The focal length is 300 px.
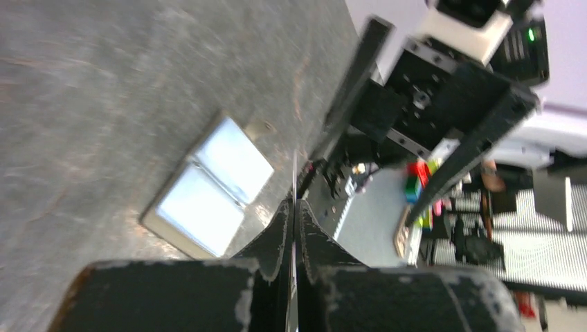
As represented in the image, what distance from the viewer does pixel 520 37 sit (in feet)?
0.84

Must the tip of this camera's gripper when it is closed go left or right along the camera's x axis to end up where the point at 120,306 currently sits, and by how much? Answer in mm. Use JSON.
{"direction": "left", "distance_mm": 16}

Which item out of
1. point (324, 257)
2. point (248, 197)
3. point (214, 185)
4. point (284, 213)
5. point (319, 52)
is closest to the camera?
point (324, 257)

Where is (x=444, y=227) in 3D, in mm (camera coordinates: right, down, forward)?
(1502, 618, 3082)

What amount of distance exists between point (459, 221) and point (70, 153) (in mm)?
3911

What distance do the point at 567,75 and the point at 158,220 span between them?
807 mm

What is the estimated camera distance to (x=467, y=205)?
3.45m

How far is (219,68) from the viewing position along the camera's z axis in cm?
36.0

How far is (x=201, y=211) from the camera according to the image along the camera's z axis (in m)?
0.32

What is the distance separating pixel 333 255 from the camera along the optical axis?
3.08 inches

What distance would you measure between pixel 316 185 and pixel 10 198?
384mm

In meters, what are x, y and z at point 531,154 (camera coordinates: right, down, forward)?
(0.354, -0.020, 0.451)

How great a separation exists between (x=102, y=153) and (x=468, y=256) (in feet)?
12.92

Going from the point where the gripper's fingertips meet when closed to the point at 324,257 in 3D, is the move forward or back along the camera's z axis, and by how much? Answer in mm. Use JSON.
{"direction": "back", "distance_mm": 73}

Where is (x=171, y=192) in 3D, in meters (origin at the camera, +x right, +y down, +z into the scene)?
(-0.123, 0.024, 0.290)

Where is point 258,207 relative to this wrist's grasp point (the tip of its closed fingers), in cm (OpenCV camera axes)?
(-5.1, 3.6, 25.1)

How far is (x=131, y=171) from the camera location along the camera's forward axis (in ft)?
0.89

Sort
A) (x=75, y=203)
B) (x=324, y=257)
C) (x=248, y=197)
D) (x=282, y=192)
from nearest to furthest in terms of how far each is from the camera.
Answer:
(x=324, y=257) → (x=75, y=203) → (x=248, y=197) → (x=282, y=192)

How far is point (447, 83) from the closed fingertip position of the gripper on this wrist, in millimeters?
171

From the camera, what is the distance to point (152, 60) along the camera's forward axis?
0.29m

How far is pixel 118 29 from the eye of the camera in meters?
0.27

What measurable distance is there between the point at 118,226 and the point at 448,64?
0.31m

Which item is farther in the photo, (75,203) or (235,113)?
(235,113)

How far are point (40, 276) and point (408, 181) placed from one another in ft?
2.85

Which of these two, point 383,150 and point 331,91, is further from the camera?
point 331,91

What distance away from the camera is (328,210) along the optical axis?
0.54 metres

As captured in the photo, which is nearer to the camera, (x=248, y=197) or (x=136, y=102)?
(x=136, y=102)
